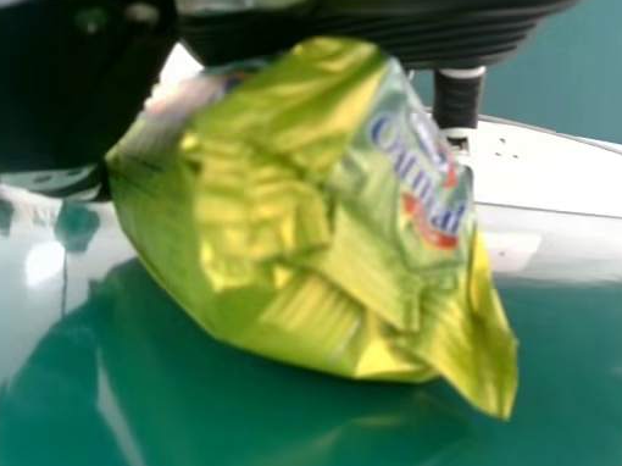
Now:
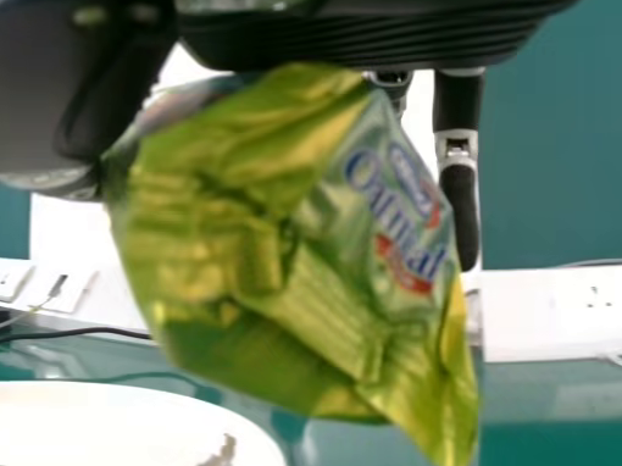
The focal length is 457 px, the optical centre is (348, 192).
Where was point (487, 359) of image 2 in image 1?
hidden
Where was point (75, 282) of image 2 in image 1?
out of view
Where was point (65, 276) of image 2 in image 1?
out of view
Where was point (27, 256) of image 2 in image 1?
out of view
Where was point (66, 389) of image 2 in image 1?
out of view
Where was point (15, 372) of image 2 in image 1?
out of view
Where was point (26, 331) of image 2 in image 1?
out of view
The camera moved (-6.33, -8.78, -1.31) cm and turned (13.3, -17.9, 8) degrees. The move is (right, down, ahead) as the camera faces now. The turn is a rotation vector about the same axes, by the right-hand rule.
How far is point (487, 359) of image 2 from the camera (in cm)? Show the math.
Match in image 1: hidden, so can't triangulate
Estimated depth ≈ 46.2 cm
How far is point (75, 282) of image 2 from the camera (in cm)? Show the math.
Match in image 1: out of view, so can't triangulate
Estimated depth ≈ 64.4 cm
